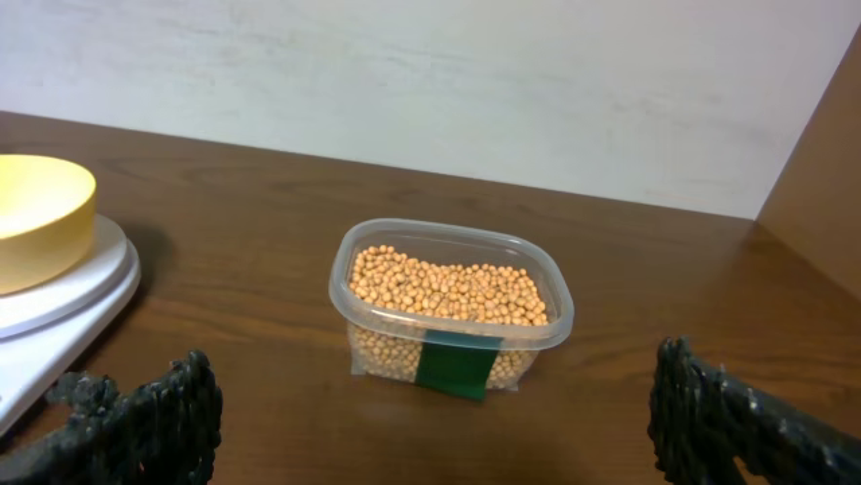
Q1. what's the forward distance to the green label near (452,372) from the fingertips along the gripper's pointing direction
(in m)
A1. 0.151 m.

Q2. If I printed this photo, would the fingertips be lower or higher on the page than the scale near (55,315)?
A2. Lower.

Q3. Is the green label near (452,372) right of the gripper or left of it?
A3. Right.

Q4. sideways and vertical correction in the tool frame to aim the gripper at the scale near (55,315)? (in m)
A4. 0.227 m left, 0.080 m down.

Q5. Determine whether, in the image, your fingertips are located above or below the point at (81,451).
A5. Above.

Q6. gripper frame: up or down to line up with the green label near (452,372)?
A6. Down.

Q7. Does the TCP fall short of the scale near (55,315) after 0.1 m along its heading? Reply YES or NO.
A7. YES.

